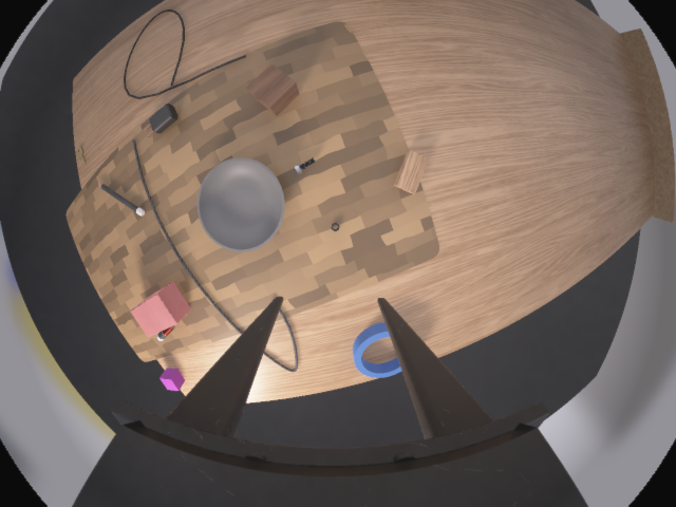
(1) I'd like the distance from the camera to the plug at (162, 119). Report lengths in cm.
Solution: Approximately 22.0cm
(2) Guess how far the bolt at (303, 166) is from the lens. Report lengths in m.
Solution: Approximately 0.267m
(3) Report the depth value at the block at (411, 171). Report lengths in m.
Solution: Approximately 0.269m
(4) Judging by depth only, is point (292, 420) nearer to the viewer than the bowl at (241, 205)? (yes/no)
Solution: No
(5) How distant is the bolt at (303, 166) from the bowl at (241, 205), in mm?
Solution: Approximately 92mm
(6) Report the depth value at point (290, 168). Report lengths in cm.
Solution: Approximately 27.5cm
